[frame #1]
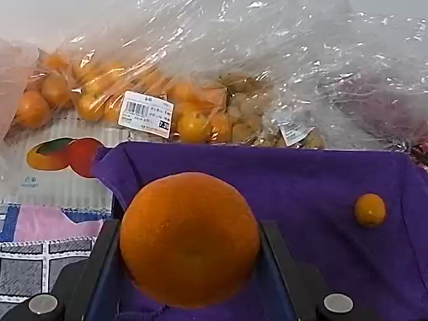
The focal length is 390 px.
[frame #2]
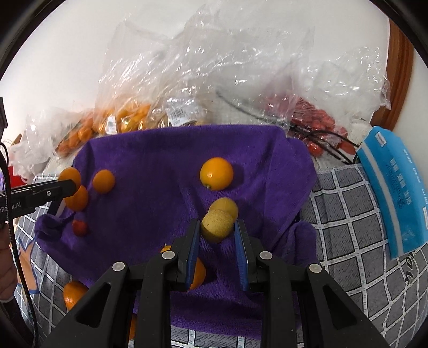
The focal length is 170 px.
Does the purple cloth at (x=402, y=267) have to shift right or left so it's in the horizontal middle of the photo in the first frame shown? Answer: left
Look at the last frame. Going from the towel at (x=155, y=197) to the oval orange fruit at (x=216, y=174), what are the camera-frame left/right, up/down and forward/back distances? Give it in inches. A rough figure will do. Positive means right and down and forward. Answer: (3, -1, -1)
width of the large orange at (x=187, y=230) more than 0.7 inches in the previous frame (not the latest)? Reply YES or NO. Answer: YES
